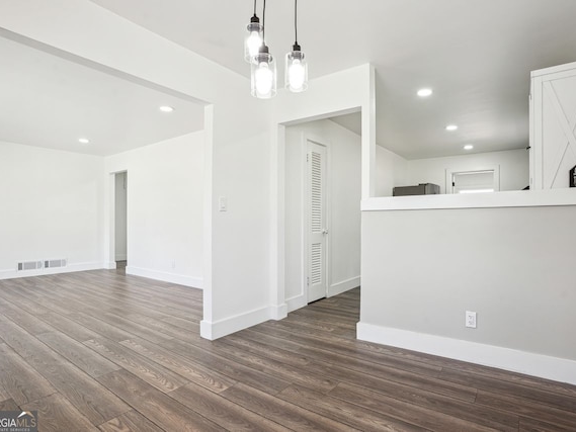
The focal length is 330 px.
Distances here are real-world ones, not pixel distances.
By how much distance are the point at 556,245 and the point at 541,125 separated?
34.2 inches

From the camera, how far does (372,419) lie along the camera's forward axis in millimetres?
1740

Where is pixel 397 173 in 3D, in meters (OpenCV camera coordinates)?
(2.45, -0.95, 7.20)

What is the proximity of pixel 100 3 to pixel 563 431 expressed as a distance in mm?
3651

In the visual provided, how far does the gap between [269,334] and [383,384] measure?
1259mm

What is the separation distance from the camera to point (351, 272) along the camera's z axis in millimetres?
5174

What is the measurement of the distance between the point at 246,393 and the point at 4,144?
6.62 m

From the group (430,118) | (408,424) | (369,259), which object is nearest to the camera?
(408,424)

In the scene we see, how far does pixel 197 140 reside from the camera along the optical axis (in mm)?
5337

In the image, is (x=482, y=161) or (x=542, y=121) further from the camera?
(x=482, y=161)

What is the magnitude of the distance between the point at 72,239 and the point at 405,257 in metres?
6.76

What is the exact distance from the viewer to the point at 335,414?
1793 mm

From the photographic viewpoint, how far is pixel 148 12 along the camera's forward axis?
7.40ft

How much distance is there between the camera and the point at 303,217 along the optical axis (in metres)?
3.97

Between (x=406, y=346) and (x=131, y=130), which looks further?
(x=131, y=130)

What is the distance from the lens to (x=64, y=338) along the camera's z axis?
3.00 metres

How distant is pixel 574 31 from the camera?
2424 millimetres

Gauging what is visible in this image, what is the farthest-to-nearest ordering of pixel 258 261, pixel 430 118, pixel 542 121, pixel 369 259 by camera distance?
pixel 430 118, pixel 258 261, pixel 369 259, pixel 542 121

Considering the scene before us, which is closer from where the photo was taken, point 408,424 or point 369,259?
point 408,424

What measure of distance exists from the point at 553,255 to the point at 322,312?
2.34 m

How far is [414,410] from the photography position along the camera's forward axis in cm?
182

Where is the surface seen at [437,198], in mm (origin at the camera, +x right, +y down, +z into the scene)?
(1216, -139, 2596)

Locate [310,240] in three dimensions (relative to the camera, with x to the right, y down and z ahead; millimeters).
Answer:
(291, 312, 4165)
